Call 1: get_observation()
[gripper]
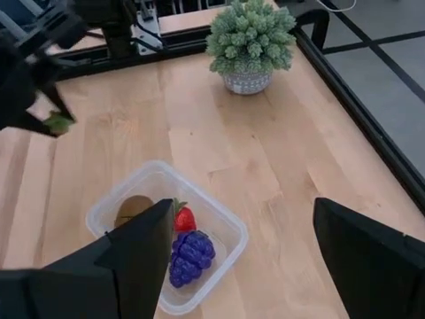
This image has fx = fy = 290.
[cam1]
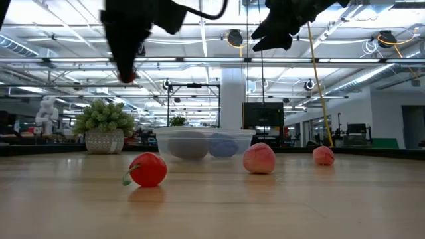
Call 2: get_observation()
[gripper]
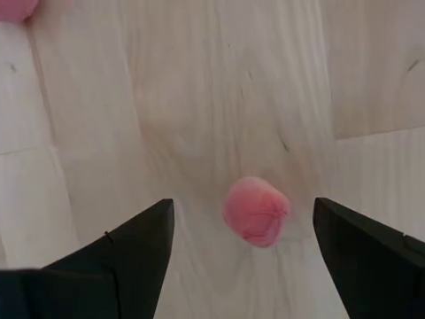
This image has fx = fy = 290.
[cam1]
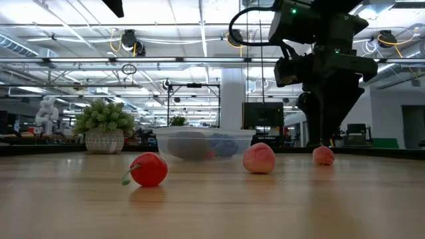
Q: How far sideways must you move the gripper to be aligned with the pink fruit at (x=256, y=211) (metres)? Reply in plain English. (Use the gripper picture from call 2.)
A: With respect to the gripper tips, the lateral displacement of the pink fruit at (x=256, y=211) is 0.007 m to the right.
